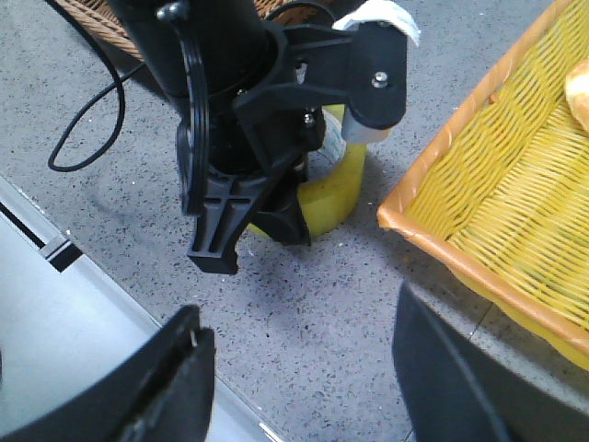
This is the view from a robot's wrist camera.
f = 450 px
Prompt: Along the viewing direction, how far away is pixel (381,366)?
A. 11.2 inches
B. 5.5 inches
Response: A

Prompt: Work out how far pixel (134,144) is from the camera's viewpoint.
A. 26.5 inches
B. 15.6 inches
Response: B

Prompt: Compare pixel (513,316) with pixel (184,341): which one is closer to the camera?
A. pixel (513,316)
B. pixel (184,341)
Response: B

